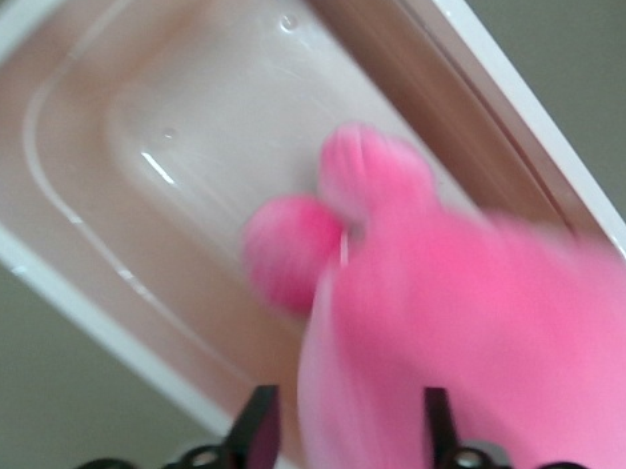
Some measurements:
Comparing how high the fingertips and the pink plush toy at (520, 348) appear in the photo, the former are lower.
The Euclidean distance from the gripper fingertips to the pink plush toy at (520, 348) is 6.5 centimeters.
